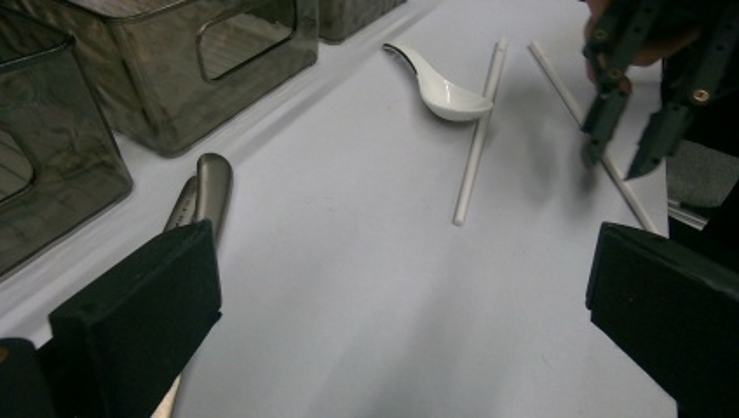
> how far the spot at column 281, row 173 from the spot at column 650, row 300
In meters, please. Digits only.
0.182
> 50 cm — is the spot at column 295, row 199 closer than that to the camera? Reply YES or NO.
YES
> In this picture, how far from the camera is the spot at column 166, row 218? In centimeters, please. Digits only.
18.5
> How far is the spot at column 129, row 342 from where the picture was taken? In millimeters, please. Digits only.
61
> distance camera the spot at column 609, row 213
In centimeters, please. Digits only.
22.4
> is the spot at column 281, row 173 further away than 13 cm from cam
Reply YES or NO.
YES
